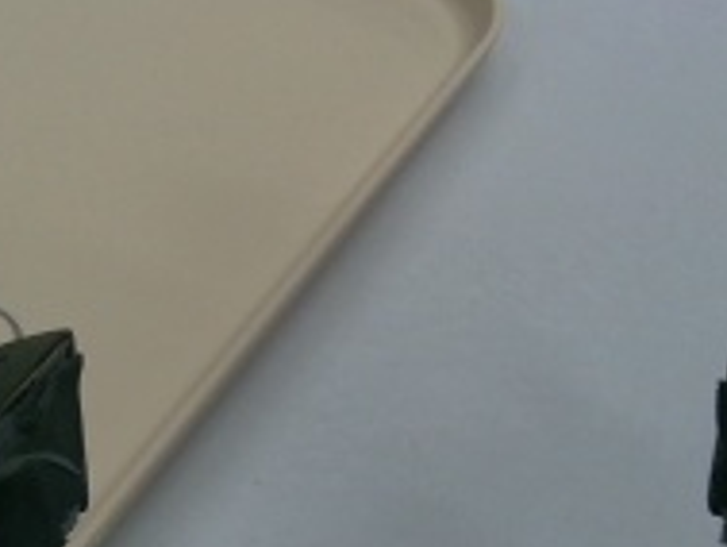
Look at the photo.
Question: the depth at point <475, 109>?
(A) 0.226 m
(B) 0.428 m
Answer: A

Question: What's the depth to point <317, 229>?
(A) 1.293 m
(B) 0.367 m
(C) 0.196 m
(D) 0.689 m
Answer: C

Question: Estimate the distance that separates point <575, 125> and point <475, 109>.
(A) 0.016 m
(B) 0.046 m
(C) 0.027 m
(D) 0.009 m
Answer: C

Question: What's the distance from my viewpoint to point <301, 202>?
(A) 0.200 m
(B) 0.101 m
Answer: A

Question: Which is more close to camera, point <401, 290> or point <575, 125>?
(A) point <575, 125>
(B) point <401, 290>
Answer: B

